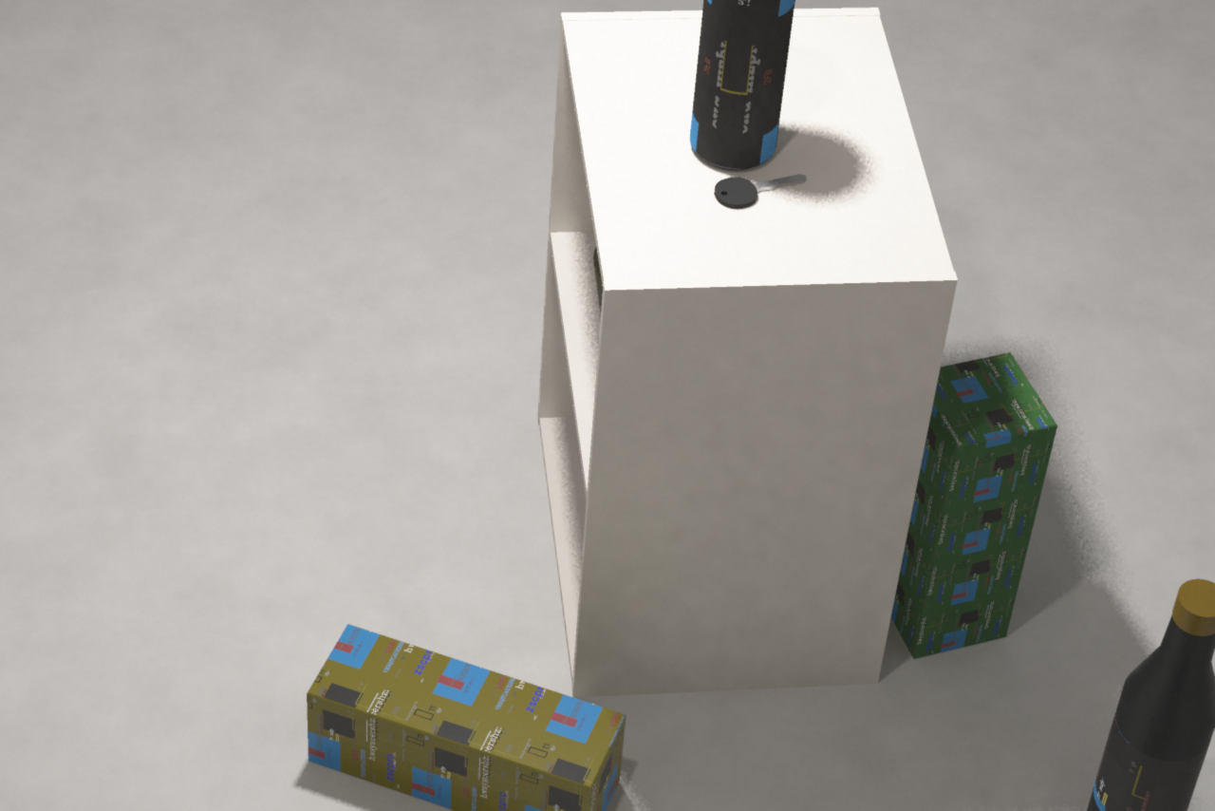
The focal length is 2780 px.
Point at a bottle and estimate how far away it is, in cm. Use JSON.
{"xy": [1164, 715], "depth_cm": 167.7}
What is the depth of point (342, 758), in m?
1.786
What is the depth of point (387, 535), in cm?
194.8
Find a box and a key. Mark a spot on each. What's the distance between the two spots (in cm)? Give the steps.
Box: at (972, 506), depth ≈ 179.7 cm
Key: at (747, 191), depth ≈ 166.2 cm
Gap across the image ≈ 24.6 cm
Depth gap = 179.7 − 166.2 = 13.5 cm
Total distance = √(gap across the image² + depth gap²) = √(24.6² + 13.5²) = 28.1 cm
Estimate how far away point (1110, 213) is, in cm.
224.5
